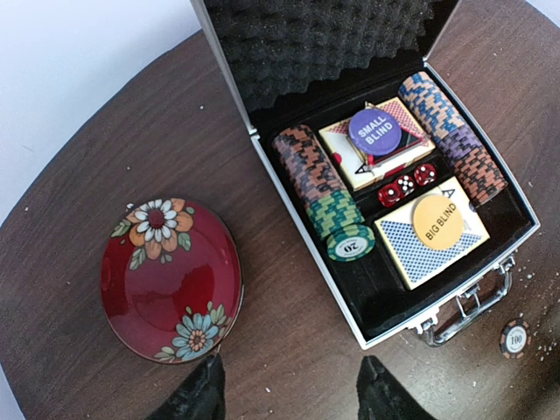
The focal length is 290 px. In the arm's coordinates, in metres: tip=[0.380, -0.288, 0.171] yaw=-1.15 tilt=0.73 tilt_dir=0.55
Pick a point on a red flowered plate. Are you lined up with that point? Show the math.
Red flowered plate: pixel (171, 288)
Going straight down, the gripper lands at: (311, 331)
Error right in the image ≈ -0.129 m
Error up in the image ≈ 0.035 m
Image right, in the arm's axes = (cos(yaw), sin(yaw)) = (cos(-1.15), sin(-1.15)) = (0.408, -0.913)
Image up, in the arm's axes = (-sin(yaw), cos(yaw)) = (0.913, 0.408)
Move = error right · image right + error up · image up = -0.129 · (0.408, -0.913) + 0.035 · (0.913, 0.408) = (-0.021, 0.132) m
Target = tip + move = (0.380, -0.288) + (-0.021, 0.132) = (0.359, -0.156) m
Length of the move = √((-0.021)² + 0.132²) = 0.134 m
Lined up (within 0.02 m)? 0.134 ≥ 0.02, so no
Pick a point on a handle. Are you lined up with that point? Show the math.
Handle: pixel (434, 339)
Going straight down, the gripper lands at: (311, 331)
Error right in the image ≈ 0.107 m
Error up in the image ≈ -0.012 m
Image right, in the arm's axes = (cos(yaw), sin(yaw)) = (cos(-1.15), sin(-1.15)) = (0.408, -0.913)
Image up, in the arm's axes = (-sin(yaw), cos(yaw)) = (0.913, 0.408)
Move = error right · image right + error up · image up = 0.107 · (0.408, -0.913) + (-0.012) · (0.913, 0.408) = (0.033, -0.103) m
Target = tip + move = (0.380, -0.288) + (0.033, -0.103) = (0.413, -0.391) m
Length of the move = √(0.033² + (-0.103)²) = 0.108 m
Lined up (within 0.02 m)? 0.108 ≥ 0.02, so no
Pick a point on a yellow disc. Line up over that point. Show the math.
Yellow disc: pixel (436, 219)
Going straight down, the gripper lands at: (311, 331)
Error right in the image ≈ 0.108 m
Error up in the image ≈ 0.089 m
Image right, in the arm's axes = (cos(yaw), sin(yaw)) = (cos(-1.15), sin(-1.15)) = (0.408, -0.913)
Image up, in the arm's axes = (-sin(yaw), cos(yaw)) = (0.913, 0.408)
Move = error right · image right + error up · image up = 0.108 · (0.408, -0.913) + 0.089 · (0.913, 0.408) = (0.125, -0.062) m
Target = tip + move = (0.380, -0.288) + (0.125, -0.062) = (0.505, -0.350) m
Length of the move = √(0.125² + (-0.062)²) = 0.140 m
Lined up already (within 0.02 m)? 0.140 ≥ 0.02, so no
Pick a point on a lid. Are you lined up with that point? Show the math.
Lid: pixel (290, 57)
Going straight down, the gripper lands at: (311, 331)
Error right in the image ≈ -0.005 m
Error up in the image ≈ 0.194 m
Image right, in the arm's axes = (cos(yaw), sin(yaw)) = (cos(-1.15), sin(-1.15)) = (0.408, -0.913)
Image up, in the arm's axes = (-sin(yaw), cos(yaw)) = (0.913, 0.408)
Move = error right · image right + error up · image up = -0.005 · (0.408, -0.913) + 0.194 · (0.913, 0.408) = (0.175, 0.084) m
Target = tip + move = (0.380, -0.288) + (0.175, 0.084) = (0.555, -0.204) m
Length of the move = √(0.175² + 0.084²) = 0.194 m
Lined up (within 0.02 m)? 0.194 ≥ 0.02, so no
